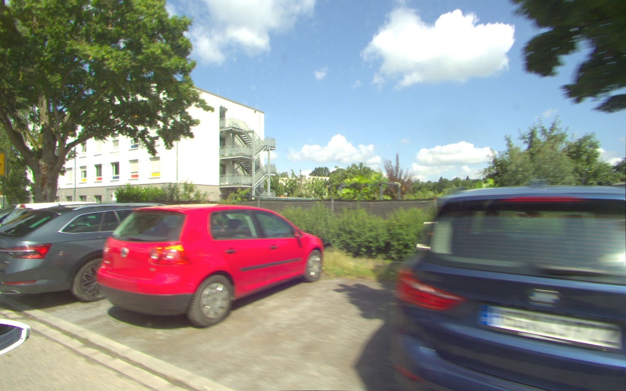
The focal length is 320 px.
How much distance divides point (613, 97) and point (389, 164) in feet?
35.2

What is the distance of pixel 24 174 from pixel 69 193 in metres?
20.5

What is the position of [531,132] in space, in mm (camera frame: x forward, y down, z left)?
(15944, -3316, -10891)

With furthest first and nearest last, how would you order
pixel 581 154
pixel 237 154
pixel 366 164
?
pixel 237 154, pixel 366 164, pixel 581 154

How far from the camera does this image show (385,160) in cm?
1477

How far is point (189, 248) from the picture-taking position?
375 cm

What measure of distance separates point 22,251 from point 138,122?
8.35 metres

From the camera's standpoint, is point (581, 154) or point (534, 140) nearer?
point (581, 154)

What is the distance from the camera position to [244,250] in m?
4.48

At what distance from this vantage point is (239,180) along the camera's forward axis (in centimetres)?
3556

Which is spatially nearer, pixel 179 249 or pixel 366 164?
pixel 179 249

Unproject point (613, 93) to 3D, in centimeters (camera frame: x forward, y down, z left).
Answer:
(412, -134, -387)

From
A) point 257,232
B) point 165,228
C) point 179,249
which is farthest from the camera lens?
point 257,232

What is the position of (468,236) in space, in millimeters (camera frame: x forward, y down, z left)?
(2361, 248, -1144)

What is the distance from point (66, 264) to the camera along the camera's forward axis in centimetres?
468

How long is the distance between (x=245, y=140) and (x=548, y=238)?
36169 mm

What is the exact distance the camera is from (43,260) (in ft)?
14.7

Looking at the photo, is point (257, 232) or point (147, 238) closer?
point (147, 238)

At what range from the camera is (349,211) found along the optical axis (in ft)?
32.4

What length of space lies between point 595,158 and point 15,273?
64.9 feet

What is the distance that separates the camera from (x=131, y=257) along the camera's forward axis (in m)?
3.77

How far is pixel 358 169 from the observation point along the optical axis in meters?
27.4

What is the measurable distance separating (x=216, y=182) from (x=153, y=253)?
30358 millimetres
